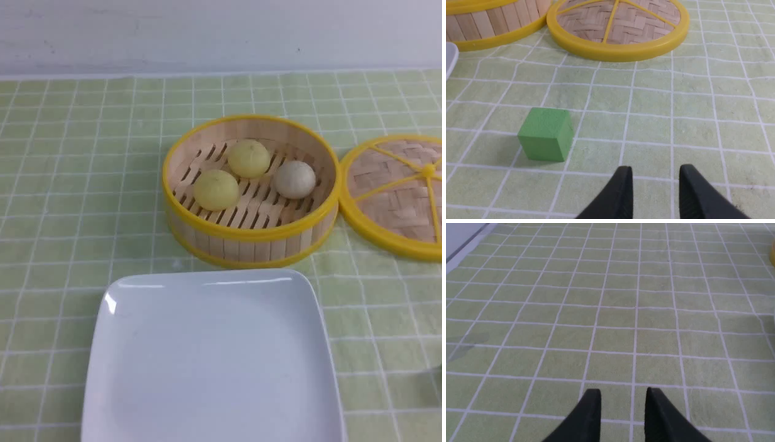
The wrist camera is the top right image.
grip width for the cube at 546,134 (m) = 0.05
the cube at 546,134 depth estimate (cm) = 23
